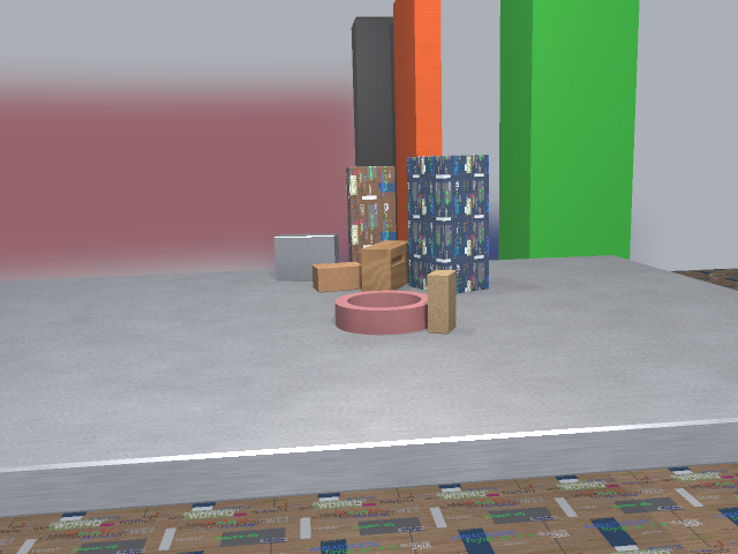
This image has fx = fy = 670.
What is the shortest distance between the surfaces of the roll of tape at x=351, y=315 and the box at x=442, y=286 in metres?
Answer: 0.005
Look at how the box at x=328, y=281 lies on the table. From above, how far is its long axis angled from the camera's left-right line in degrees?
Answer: 17
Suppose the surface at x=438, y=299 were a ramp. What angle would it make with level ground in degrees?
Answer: 90
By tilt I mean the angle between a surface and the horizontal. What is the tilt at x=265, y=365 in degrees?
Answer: 0
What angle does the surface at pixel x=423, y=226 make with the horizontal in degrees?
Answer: 90
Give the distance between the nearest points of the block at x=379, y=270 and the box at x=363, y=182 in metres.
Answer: 0.005
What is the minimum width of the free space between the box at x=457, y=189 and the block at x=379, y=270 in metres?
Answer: 0.008
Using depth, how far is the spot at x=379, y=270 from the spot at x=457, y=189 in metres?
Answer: 0.138
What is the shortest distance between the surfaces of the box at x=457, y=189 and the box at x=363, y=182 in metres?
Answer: 0.061
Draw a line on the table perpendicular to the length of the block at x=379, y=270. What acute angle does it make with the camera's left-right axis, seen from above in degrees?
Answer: 20
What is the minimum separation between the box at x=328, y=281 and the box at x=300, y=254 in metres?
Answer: 0.041
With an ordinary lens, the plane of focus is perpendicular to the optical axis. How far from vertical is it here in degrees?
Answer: 10
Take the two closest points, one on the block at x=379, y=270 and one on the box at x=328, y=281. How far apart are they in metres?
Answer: 0.006
